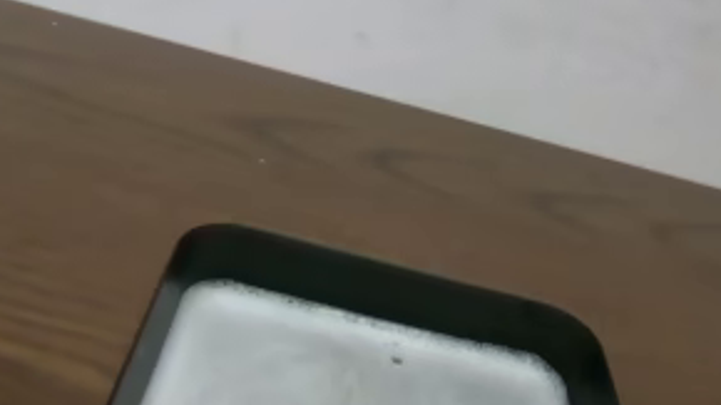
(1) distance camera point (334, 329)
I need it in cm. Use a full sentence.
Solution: From where the picture was taken, point (334, 329) is about 34.6 cm away.
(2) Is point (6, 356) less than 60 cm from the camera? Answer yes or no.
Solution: yes
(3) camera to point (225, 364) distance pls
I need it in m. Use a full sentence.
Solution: Point (225, 364) sits 0.312 m from the camera.
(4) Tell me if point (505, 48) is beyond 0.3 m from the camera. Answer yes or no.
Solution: yes
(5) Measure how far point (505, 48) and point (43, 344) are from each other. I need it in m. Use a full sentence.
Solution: The real-world distance between point (505, 48) and point (43, 344) is approximately 0.383 m.
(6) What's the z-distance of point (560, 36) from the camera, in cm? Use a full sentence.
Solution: From the lens, point (560, 36) is about 57.1 cm away.
